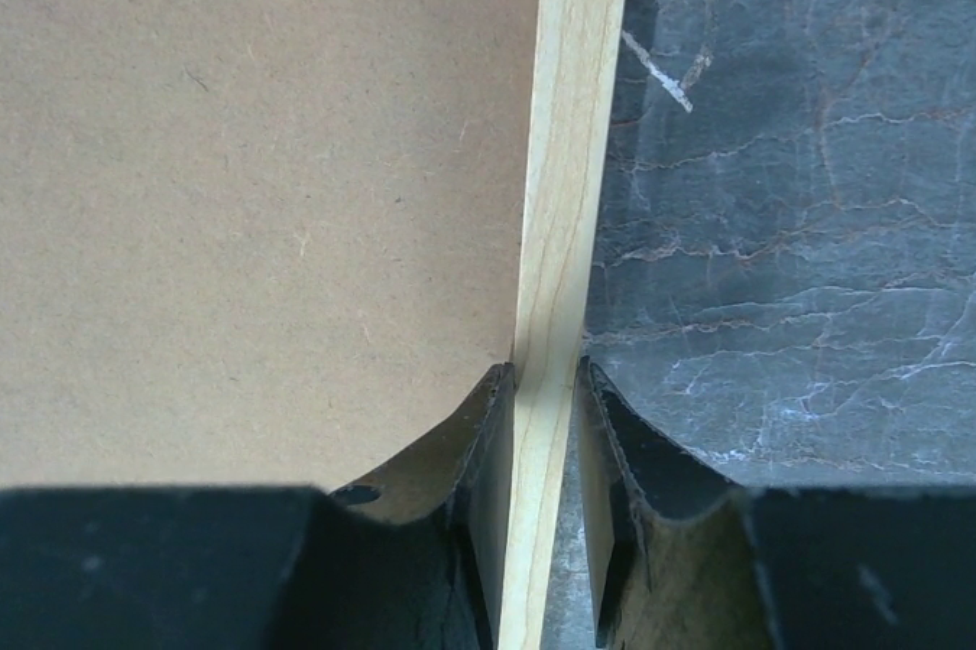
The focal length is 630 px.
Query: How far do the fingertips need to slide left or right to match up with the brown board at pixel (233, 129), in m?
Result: Roughly 0.069 m to the left.
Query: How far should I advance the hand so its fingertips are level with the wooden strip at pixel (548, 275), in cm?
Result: About 1.2 cm along the axis.
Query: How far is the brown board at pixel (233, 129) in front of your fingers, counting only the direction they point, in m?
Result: 0.036 m in the pointing direction.
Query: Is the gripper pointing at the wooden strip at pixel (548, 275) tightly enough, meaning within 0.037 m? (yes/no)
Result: Yes
